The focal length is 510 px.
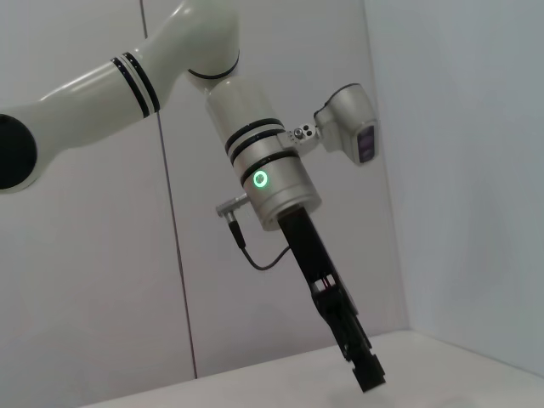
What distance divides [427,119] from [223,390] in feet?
1.695

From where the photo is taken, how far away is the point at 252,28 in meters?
0.917

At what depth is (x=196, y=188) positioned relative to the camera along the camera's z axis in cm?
91.8

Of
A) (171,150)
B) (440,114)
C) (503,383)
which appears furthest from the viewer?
(171,150)

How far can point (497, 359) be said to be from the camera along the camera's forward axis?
2.449 feet

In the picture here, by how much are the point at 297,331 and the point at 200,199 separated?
29.9 centimetres

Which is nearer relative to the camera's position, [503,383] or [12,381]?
[503,383]

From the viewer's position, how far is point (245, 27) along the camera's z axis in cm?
91.6

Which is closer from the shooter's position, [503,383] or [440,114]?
[503,383]

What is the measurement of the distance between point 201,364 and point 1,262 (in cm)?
38.0

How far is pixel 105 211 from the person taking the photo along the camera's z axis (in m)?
0.896

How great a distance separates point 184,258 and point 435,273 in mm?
432

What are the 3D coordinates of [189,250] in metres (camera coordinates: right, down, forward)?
(-0.157, 0.080, 0.920)

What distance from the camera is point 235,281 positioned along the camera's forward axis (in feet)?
3.043

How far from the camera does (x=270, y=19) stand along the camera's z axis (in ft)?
3.015

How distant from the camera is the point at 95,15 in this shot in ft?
2.912

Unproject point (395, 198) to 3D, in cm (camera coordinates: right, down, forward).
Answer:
(21.3, -1.3, 93.0)

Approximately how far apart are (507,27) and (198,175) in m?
0.533

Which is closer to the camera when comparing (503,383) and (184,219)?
(503,383)

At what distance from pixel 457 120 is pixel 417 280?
0.298m

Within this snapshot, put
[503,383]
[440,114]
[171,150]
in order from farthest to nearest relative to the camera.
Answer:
[171,150] → [440,114] → [503,383]

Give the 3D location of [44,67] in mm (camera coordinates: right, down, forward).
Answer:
(-392, -233, 874)

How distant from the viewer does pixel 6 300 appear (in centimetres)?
86.4
